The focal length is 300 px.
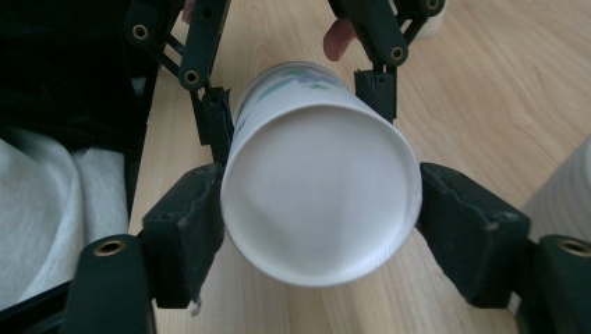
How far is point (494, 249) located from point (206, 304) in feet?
0.565

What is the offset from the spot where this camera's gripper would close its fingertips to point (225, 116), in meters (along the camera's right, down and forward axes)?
(-0.038, -0.030, 0.013)

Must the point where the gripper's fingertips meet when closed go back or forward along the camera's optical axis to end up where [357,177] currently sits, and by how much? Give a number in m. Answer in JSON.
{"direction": "back", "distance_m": 0.034}

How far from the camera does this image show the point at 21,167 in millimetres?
249

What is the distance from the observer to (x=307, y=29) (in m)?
0.343

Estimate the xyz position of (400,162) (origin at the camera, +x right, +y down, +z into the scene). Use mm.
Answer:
(27, -1, 78)

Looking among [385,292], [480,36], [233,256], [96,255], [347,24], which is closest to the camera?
[96,255]

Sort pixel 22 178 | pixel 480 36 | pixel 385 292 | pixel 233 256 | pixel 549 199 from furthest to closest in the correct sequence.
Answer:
pixel 480 36
pixel 22 178
pixel 233 256
pixel 385 292
pixel 549 199

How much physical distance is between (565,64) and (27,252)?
445mm

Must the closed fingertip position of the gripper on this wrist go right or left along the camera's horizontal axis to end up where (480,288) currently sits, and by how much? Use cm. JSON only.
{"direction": "right", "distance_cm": 3.5}

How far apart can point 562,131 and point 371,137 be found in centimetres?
22.0

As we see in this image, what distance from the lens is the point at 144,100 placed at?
0.358m

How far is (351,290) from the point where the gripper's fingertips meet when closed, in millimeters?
96

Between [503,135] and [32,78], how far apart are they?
0.415 metres

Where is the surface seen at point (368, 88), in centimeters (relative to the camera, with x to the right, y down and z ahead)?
(3.1, -3.3, 12.7)

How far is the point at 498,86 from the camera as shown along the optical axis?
0.808 feet

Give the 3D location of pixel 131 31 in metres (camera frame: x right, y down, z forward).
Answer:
(-0.059, -0.050, 0.110)

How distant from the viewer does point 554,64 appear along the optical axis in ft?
0.817

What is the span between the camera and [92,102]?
0.327 metres

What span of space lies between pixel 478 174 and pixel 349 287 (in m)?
0.118

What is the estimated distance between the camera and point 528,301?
0.065 m

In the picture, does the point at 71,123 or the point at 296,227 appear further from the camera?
the point at 71,123

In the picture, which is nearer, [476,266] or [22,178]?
[476,266]

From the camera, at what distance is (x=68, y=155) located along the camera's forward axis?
0.950 ft

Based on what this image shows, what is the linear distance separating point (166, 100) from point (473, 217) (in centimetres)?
31.6

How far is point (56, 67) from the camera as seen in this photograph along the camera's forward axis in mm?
298

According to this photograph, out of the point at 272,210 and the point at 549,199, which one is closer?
the point at 272,210
